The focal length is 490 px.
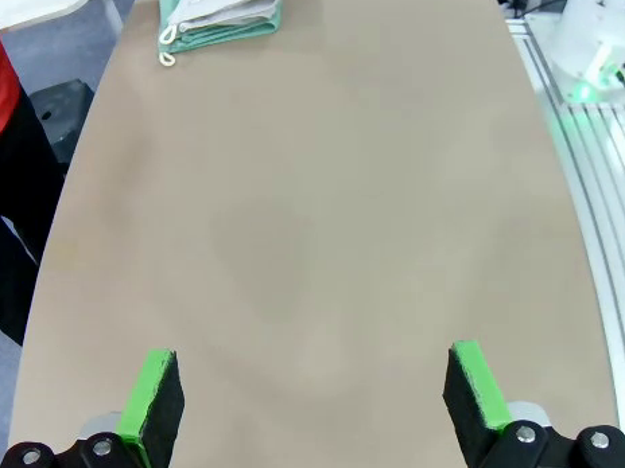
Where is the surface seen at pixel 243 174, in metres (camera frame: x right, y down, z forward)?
(-0.077, -0.067, 0.538)

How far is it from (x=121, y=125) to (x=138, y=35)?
0.202m

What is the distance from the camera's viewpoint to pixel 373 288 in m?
0.459

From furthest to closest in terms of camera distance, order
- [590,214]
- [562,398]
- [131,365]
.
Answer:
1. [590,214]
2. [131,365]
3. [562,398]

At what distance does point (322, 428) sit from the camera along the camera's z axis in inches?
15.74

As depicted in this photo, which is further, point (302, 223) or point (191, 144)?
point (191, 144)

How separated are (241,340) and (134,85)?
0.409 metres

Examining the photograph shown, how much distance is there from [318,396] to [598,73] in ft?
2.295

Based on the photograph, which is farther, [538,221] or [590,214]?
[590,214]

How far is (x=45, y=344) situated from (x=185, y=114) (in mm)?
327

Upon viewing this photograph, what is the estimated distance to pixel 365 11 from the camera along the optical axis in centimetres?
66.5

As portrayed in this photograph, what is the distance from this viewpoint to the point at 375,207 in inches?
19.77

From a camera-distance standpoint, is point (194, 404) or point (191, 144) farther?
point (191, 144)

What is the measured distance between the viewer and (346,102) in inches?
22.65

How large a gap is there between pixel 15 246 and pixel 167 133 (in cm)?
44.2

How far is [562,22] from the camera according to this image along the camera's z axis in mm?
712

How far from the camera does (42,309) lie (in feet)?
1.573

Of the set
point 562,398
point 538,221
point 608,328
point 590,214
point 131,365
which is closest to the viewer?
point 562,398

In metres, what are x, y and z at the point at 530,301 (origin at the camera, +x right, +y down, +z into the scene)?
(0.209, 0.066, 0.436)

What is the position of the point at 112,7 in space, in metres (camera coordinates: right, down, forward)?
(-0.527, -0.594, 1.115)

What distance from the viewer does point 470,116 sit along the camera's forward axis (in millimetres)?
550

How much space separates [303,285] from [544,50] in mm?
652

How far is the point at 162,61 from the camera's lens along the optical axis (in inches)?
25.66
